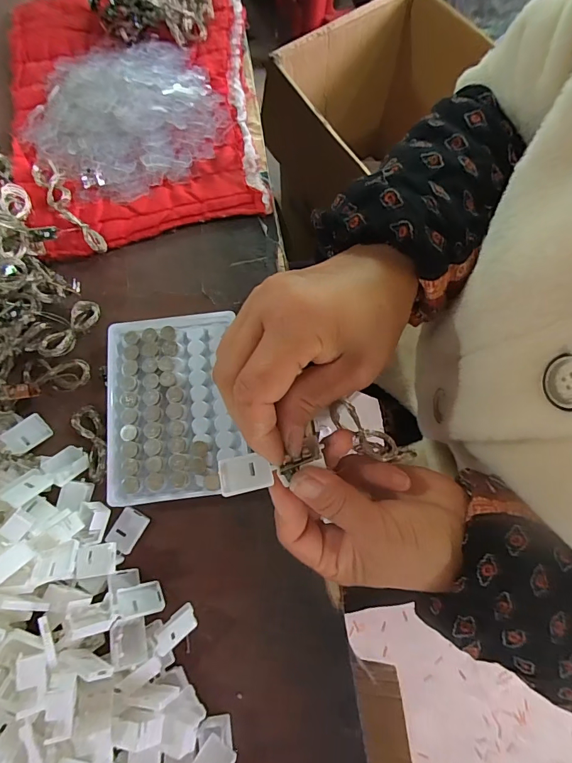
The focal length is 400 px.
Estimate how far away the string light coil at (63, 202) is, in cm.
33.9
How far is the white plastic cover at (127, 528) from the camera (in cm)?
27.8
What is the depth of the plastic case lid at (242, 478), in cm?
20.9
